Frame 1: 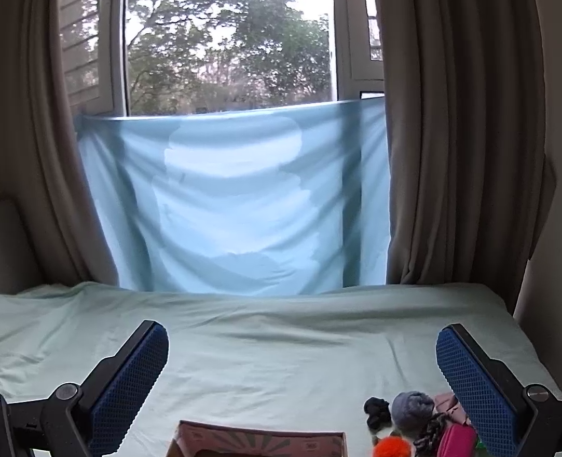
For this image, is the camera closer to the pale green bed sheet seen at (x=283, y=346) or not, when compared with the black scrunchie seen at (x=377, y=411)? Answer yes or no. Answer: No
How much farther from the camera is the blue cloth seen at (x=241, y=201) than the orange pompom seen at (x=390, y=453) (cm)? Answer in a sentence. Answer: The blue cloth seen at (x=241, y=201) is farther from the camera than the orange pompom seen at (x=390, y=453) by 75.4 cm.
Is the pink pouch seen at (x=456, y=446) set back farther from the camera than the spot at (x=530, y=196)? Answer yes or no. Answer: No
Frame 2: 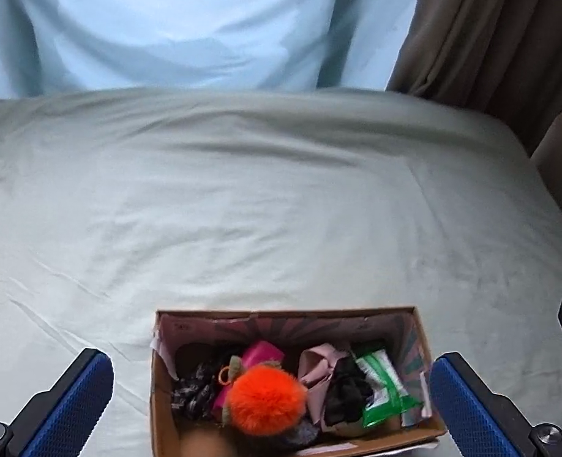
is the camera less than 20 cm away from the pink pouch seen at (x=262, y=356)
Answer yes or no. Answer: No
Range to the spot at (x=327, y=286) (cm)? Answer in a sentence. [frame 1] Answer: The spot at (x=327, y=286) has a depth from the camera of 132.5 cm.
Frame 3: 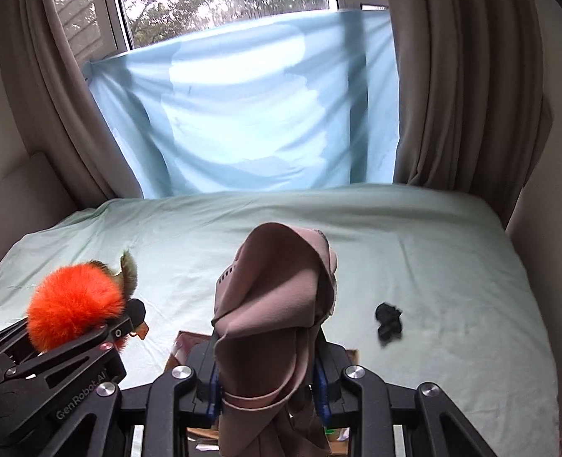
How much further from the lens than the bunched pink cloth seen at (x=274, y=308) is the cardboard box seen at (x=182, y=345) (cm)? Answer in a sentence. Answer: Measured from the camera, the cardboard box seen at (x=182, y=345) sits behind the bunched pink cloth seen at (x=274, y=308) by 32.5 cm.
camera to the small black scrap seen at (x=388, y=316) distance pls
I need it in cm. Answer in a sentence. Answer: Along the camera's viewing axis, the small black scrap seen at (x=388, y=316) is 46.5 cm out.
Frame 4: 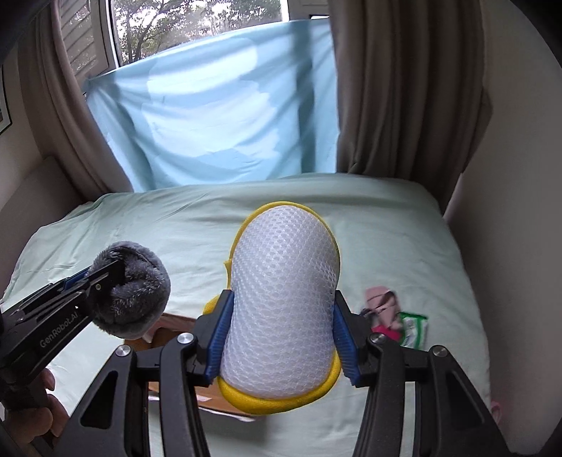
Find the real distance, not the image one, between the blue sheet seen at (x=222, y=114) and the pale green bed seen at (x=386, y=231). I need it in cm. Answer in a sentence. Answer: The blue sheet seen at (x=222, y=114) and the pale green bed seen at (x=386, y=231) sit about 81.7 cm from each other.
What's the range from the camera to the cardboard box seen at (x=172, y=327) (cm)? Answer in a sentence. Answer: The camera sees the cardboard box seen at (x=172, y=327) at a depth of 43.9 cm.
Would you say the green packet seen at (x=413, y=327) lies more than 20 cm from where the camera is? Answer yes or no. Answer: Yes
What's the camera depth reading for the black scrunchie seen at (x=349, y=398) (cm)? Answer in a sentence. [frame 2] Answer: From where the picture was taken, the black scrunchie seen at (x=349, y=398) is about 38.7 cm away.
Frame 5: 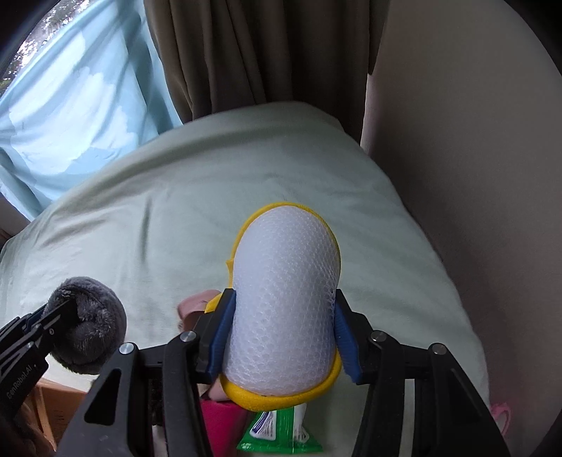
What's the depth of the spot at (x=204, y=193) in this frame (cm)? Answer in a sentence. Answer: From where the picture was taken, the spot at (x=204, y=193) is about 34.8 cm away.
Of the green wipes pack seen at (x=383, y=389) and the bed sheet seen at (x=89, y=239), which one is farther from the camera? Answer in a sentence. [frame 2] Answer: Of the two, the bed sheet seen at (x=89, y=239) and the green wipes pack seen at (x=383, y=389), the farther is the bed sheet.
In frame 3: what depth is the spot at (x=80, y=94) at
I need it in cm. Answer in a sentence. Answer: Looking through the camera, the spot at (x=80, y=94) is about 70.5 cm away.
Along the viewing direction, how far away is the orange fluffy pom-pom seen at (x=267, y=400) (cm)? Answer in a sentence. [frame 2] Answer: The orange fluffy pom-pom seen at (x=267, y=400) sits 32.2 cm from the camera.
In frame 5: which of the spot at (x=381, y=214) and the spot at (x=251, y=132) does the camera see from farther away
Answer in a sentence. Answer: Depth comparison of the spot at (x=381, y=214) and the spot at (x=251, y=132): the farther is the spot at (x=251, y=132).
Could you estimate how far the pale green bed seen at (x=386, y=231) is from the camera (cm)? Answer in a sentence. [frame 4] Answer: Measured from the camera, the pale green bed seen at (x=386, y=231) is 61.0 cm away.
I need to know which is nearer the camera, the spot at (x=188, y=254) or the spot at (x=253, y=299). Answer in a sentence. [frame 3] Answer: Of the spot at (x=188, y=254) and the spot at (x=253, y=299), nearest the camera position is the spot at (x=253, y=299).
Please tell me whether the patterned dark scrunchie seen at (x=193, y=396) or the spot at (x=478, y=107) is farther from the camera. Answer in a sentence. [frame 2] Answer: Of the patterned dark scrunchie seen at (x=193, y=396) and the spot at (x=478, y=107), the camera is farther from the spot at (x=478, y=107).
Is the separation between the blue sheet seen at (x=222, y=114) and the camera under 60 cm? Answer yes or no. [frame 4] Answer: No
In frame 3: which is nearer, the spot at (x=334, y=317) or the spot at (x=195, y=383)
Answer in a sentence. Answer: Of the two, the spot at (x=334, y=317) and the spot at (x=195, y=383), the one nearest the camera is the spot at (x=195, y=383).
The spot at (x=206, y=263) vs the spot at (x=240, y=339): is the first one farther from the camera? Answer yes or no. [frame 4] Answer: Yes
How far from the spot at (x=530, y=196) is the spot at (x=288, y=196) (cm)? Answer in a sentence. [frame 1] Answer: Between the spot at (x=288, y=196) and the spot at (x=530, y=196), the distance is 87.3 cm.
